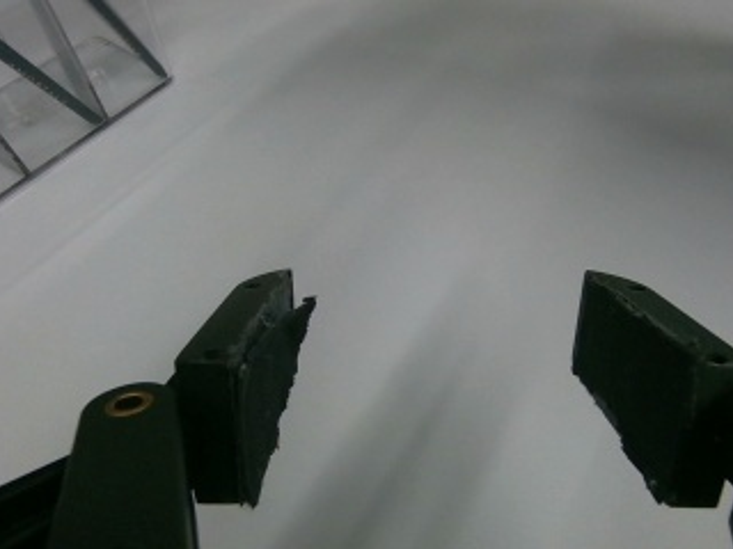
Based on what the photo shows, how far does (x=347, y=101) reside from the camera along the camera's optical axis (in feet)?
0.834

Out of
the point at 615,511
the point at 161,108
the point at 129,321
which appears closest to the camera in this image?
the point at 615,511

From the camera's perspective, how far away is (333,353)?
0.185 metres

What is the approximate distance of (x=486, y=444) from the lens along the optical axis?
17.0 cm

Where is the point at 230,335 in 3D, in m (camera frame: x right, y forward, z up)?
(-0.020, 0.076, -0.009)

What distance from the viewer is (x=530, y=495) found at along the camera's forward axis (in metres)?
0.162

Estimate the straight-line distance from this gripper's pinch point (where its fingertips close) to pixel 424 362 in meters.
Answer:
0.076

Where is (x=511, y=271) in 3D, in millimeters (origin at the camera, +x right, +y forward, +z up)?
(61, 207, 1)

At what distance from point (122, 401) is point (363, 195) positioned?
16.7 centimetres

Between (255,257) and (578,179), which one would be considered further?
(578,179)

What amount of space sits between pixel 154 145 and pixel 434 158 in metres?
0.130

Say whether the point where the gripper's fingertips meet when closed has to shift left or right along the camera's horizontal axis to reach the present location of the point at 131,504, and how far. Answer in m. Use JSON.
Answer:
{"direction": "left", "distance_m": 0.040}

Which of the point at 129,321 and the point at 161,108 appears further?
the point at 161,108

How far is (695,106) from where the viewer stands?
0.267 metres

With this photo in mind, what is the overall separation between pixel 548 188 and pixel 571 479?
130mm

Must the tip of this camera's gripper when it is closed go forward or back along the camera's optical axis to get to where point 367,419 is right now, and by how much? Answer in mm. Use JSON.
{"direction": "forward", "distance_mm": 60}

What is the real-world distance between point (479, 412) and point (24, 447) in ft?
0.494

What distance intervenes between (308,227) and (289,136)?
0.055 meters

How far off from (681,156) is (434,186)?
0.134 meters

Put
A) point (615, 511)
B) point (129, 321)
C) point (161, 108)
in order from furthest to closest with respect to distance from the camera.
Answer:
point (161, 108), point (129, 321), point (615, 511)

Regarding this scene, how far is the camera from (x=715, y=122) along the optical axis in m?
0.261

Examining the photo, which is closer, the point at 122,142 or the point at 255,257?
the point at 255,257

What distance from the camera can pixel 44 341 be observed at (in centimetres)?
18.3

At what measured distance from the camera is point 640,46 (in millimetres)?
293

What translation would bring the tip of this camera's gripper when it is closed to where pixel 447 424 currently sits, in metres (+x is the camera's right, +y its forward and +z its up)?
(0.013, 0.060, -0.045)

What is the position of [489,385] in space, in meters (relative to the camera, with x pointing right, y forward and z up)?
(0.045, 0.181, -0.041)

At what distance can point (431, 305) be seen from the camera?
19.7 cm
